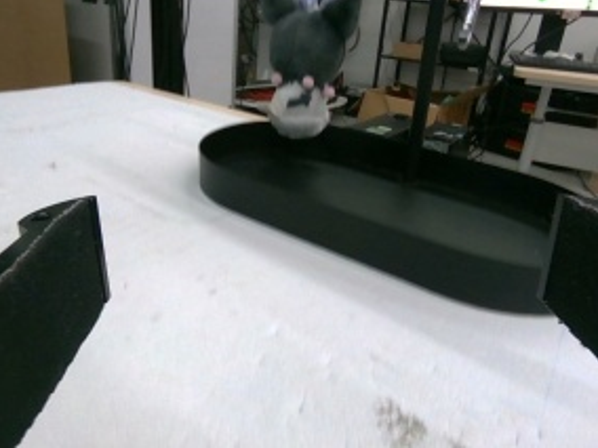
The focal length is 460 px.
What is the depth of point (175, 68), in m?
1.491
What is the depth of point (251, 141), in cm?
42.4
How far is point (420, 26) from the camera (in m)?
3.140
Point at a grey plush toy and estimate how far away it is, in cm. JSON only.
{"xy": [312, 30], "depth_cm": 35.0}
